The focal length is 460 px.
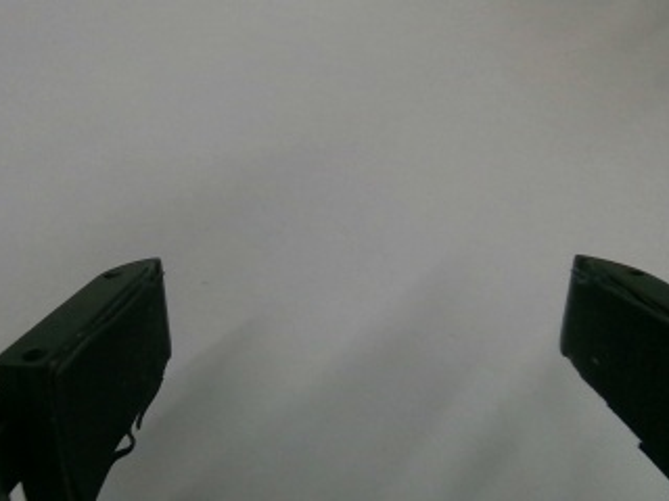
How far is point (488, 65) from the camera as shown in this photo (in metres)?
0.212

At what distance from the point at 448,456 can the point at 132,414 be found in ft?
0.255

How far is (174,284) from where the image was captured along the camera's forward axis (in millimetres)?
134

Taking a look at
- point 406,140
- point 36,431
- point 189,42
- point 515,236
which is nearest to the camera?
point 36,431

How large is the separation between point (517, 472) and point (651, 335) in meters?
0.059

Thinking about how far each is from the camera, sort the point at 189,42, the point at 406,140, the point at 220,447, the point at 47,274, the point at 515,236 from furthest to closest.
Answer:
the point at 189,42
the point at 406,140
the point at 515,236
the point at 47,274
the point at 220,447

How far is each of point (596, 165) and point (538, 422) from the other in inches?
4.31

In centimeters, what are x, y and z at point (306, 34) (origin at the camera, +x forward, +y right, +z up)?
(21.2, -1.3, 10.1)

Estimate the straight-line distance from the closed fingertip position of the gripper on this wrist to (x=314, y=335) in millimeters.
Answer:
26

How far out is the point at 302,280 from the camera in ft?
0.456

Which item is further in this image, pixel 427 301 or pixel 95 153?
pixel 95 153

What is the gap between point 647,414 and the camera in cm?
7.5

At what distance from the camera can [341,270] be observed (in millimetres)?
142

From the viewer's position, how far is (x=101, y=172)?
0.508 ft

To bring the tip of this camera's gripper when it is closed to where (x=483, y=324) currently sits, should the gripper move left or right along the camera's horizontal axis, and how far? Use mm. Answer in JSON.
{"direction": "right", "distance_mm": 39}

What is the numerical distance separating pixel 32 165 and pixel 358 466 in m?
0.145

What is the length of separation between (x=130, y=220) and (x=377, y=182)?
0.085 meters

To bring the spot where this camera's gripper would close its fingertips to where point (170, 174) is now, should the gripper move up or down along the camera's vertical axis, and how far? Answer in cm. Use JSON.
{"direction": "up", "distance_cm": 3.4}

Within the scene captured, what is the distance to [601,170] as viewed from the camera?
0.180 meters

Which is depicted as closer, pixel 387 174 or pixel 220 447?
pixel 220 447

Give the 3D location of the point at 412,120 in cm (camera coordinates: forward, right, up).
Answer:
(18.5, 3.2, 5.3)

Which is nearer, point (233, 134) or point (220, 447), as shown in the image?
point (220, 447)

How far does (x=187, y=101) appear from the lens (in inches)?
7.05

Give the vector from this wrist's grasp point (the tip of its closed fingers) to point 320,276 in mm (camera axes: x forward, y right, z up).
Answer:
(26, -10, -1)

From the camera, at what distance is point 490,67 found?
0.211m

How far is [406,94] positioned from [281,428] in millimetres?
144

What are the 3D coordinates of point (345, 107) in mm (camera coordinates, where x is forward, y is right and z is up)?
(186, 4, 58)
